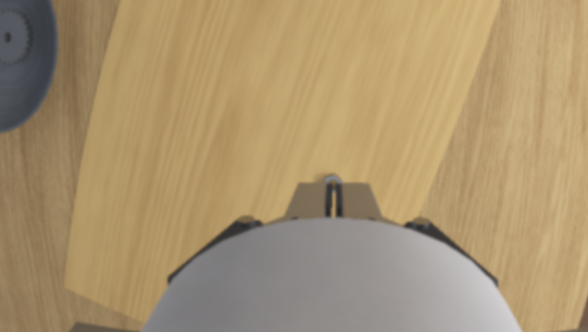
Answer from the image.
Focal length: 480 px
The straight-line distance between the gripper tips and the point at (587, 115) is 15.1 in.
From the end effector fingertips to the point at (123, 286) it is 16.6 in.
